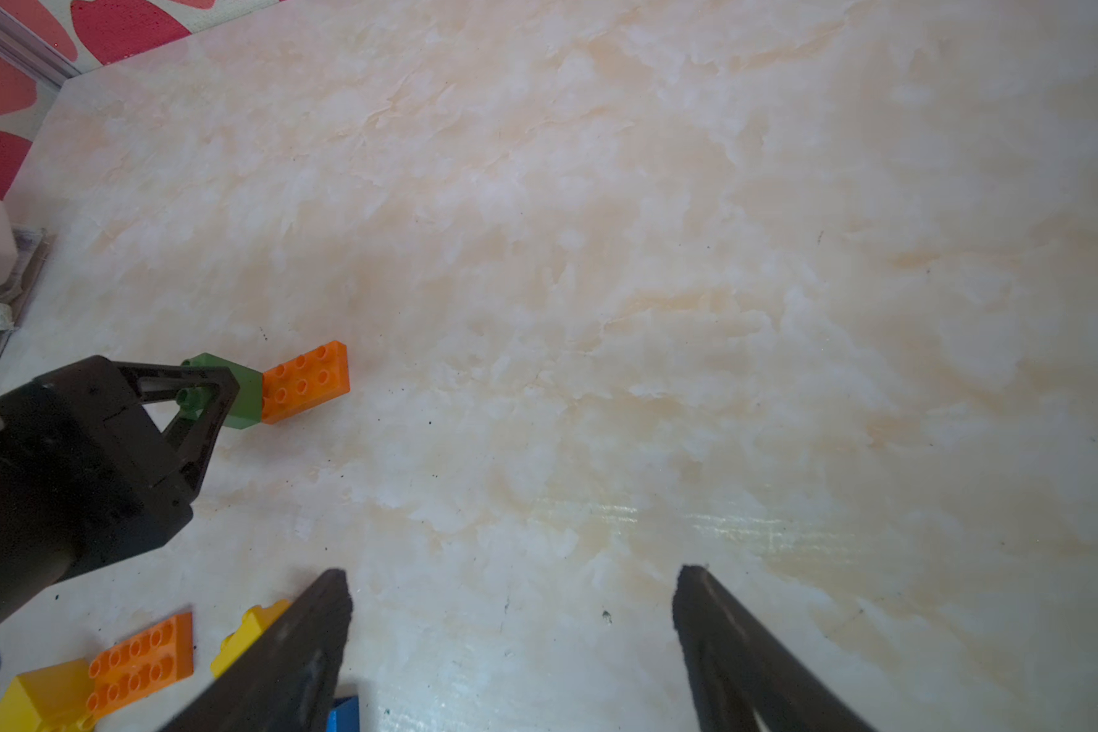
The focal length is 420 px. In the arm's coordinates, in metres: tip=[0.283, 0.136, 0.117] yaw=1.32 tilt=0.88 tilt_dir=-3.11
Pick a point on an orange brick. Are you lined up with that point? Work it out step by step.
Orange brick: pixel (309, 379)
Going straight down, the gripper lands at: (584, 563)
Gap right in the image ≈ -0.165 m
Gap up in the image ≈ 0.094 m
Image right, in the arm's axes = (cos(yaw), sin(yaw)) = (cos(1.32), sin(1.32)) = (0.248, 0.969)
Image up, in the arm's axes = (-sin(yaw), cos(yaw)) = (-0.969, 0.248)
Move = gap right · image right + gap up · image up = -0.165 · (0.248, 0.969) + 0.094 · (-0.969, 0.248) = (-0.132, -0.137) m
Goal = tip + move = (0.283, 0.136) + (-0.132, -0.137) = (0.151, -0.001) m
Length of the move = √((-0.132)² + (-0.137)²) = 0.190 m
Lined up (within 0.02 m)? 0.190 ≥ 0.02, so no
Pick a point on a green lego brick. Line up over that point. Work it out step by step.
Green lego brick: pixel (194, 397)
Going straight down, the gripper lands at: (584, 563)
Gap right in the image ≈ -0.172 m
Gap up in the image ≈ 0.066 m
Image right, in the arm's axes = (cos(yaw), sin(yaw)) = (cos(1.32), sin(1.32)) = (0.248, 0.969)
Image up, in the arm's axes = (-sin(yaw), cos(yaw)) = (-0.969, 0.248)
Move = gap right · image right + gap up · image up = -0.172 · (0.248, 0.969) + 0.066 · (-0.969, 0.248) = (-0.107, -0.150) m
Goal = tip + move = (0.283, 0.136) + (-0.107, -0.150) = (0.176, -0.014) m
Length of the move = √((-0.107)² + (-0.150)²) = 0.184 m
Already lined up (within 0.02 m)? 0.184 ≥ 0.02, so no
